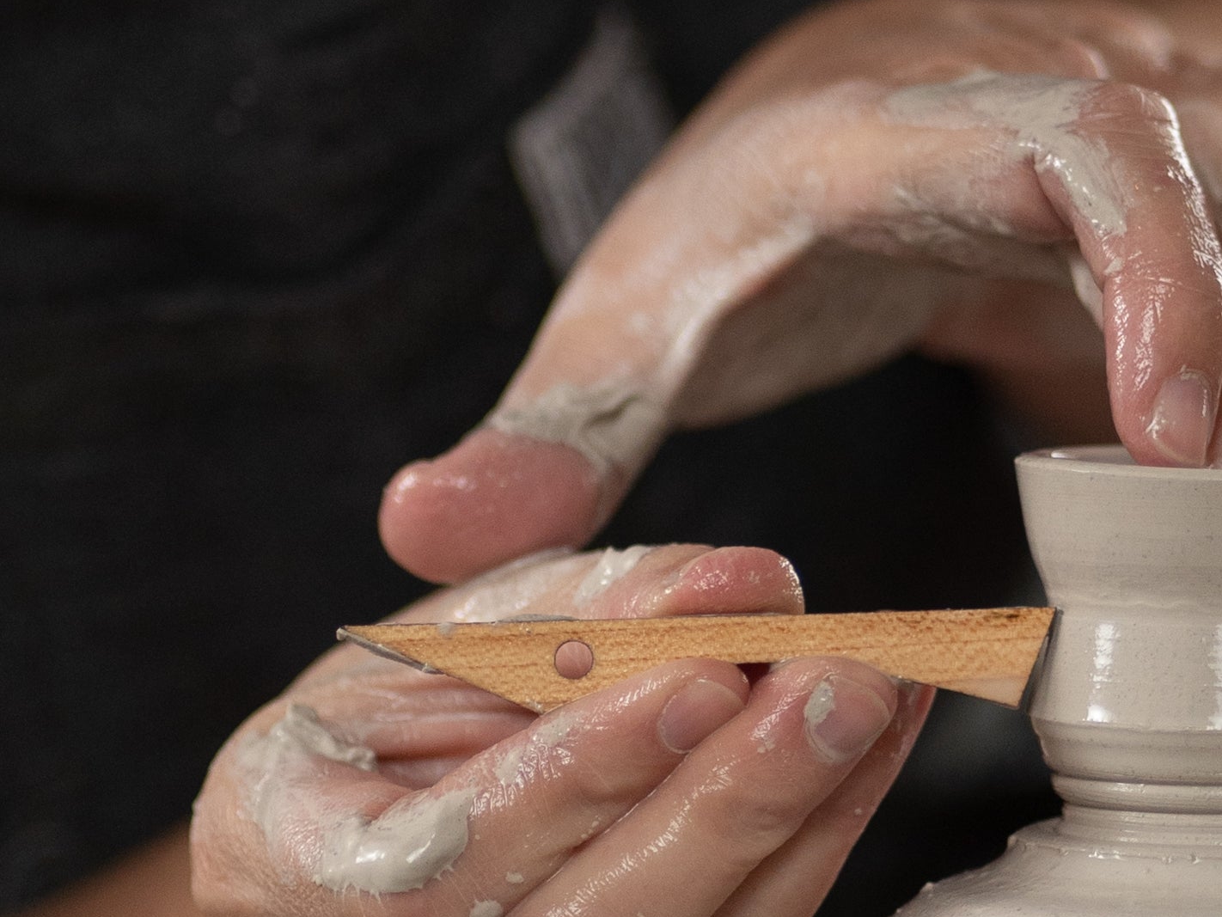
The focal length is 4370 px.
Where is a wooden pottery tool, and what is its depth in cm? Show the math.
Pixel: (718, 637)
Edges: (338, 637), (1041, 643)
Apparent size = √((1041 − 338)² + (643 − 637)²) = 703 px
True size ≈ 14.5 cm
Depth = focal length × true size ÷ apparent size = 4370 × 14.5 ÷ 703 = 90.1 cm
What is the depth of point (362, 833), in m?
0.911
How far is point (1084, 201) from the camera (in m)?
0.919
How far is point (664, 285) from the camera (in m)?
1.031
